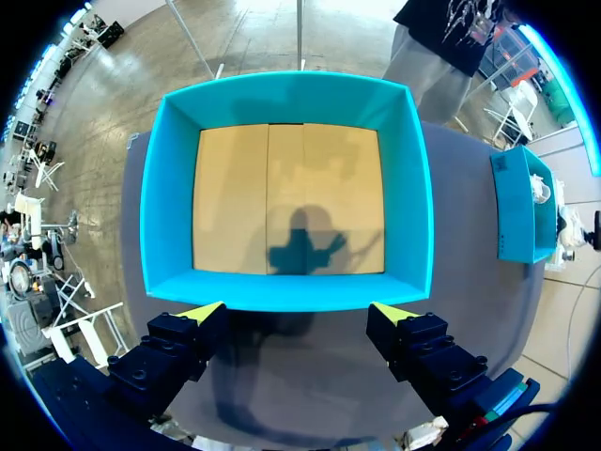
the empty box located at (292, 188) depth value (inches): 13.4
the spot at pixel (238, 187) camera distance (inches): 13.3
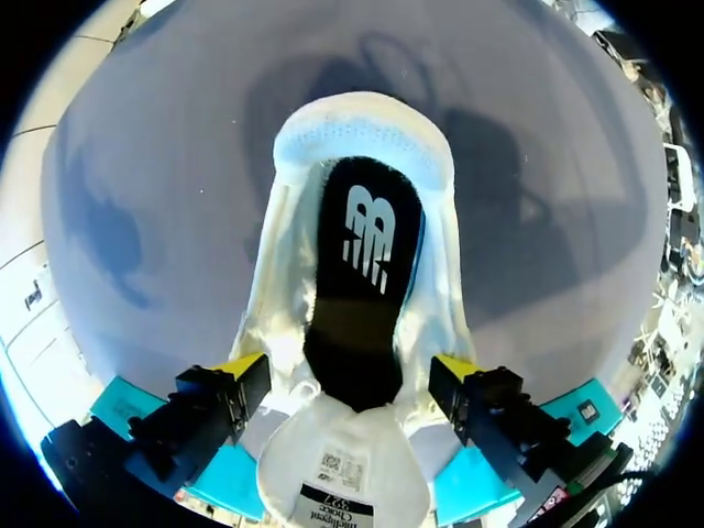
the spot at pixel (320, 90) depth value (inches): 5.1
the spot at pixel (537, 360) camera distance (inches): 8.4
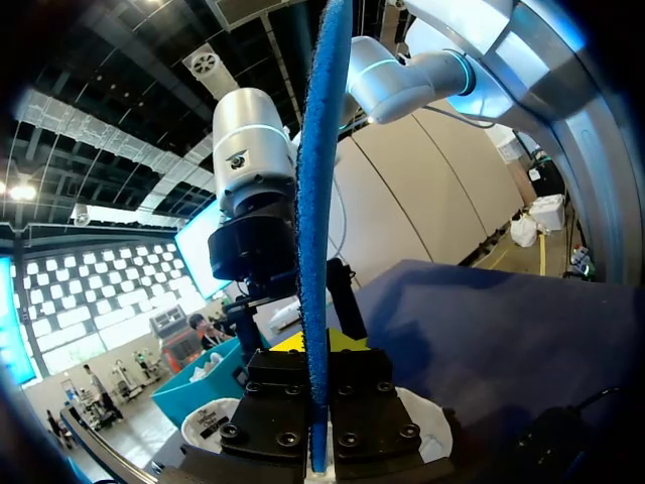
the blue-edged insole located at (320, 202) depth value (inches): 2.0
the spot at pixel (407, 299) camera distance (inches): 21.6
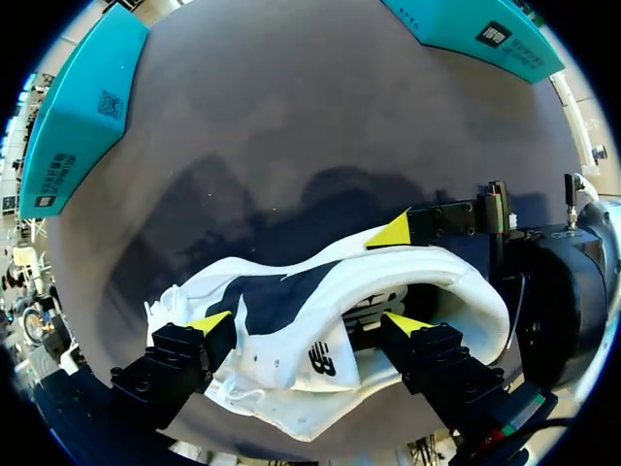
the spot at pixel (468, 249) depth value (inches): 6.6
the spot at pixel (354, 329) camera distance (inches): 5.4
